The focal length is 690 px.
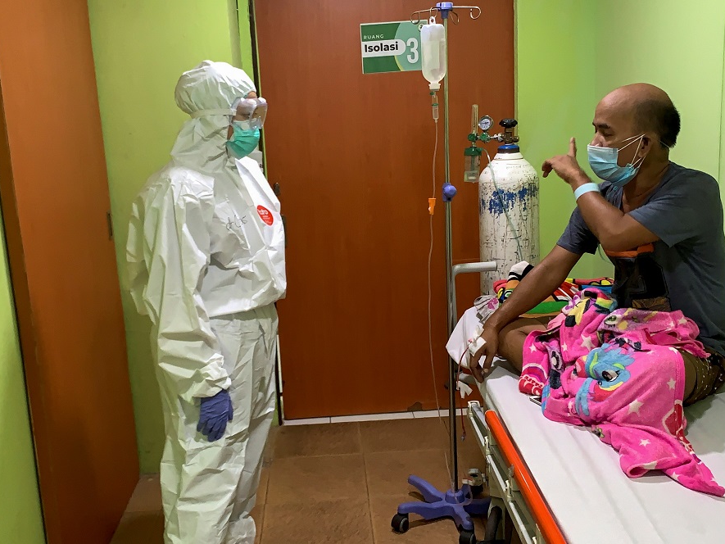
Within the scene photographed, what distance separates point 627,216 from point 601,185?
39 centimetres

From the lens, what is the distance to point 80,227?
7.28 feet

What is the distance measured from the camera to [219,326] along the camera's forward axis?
192 cm

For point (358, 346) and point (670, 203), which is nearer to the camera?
point (670, 203)

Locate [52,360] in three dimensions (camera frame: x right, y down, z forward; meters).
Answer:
(-0.86, 0.24, 1.94)

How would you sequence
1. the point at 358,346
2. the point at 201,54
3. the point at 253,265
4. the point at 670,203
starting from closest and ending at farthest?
the point at 670,203 < the point at 253,265 < the point at 201,54 < the point at 358,346

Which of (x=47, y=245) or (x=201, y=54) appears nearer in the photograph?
(x=47, y=245)

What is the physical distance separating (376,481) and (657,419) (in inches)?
55.9

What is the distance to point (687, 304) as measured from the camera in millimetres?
1736

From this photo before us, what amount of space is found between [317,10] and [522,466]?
2.10m

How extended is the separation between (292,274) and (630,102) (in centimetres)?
174

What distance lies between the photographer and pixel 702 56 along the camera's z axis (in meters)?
2.07

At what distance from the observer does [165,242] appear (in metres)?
1.77

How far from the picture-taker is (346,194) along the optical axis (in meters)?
3.02

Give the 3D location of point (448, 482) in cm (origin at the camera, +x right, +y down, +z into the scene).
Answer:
(33, 80, 262)

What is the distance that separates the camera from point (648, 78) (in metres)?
2.45

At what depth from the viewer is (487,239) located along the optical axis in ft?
8.57

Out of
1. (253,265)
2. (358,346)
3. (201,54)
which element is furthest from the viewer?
(358,346)

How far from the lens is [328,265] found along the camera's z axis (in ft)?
10.1

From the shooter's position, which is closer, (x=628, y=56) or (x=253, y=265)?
(x=253, y=265)

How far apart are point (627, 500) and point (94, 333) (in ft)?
5.63

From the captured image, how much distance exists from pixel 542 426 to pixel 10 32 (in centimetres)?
165

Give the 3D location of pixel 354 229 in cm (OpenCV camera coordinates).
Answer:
(-4, -19, 306)
